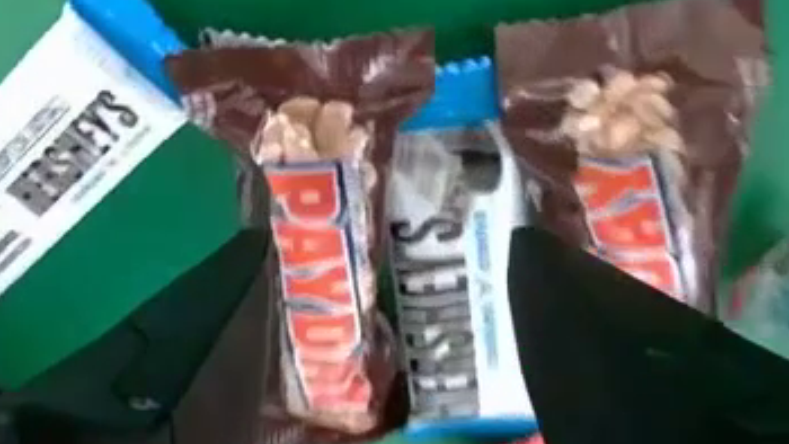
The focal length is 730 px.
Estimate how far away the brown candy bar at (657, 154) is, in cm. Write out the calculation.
Actual size ≈ 3.7 cm
Opposite edges: (524, 164), (746, 149)
Apparent size = √((746 − 524)² + (164 − 149)²) = 223 px
Depth = focal length × actual size ÷ apparent size = 730 × 3.7 ÷ 223 = 12.1 cm
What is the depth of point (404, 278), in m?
0.144
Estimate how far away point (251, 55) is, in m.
0.118
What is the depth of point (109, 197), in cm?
15.7
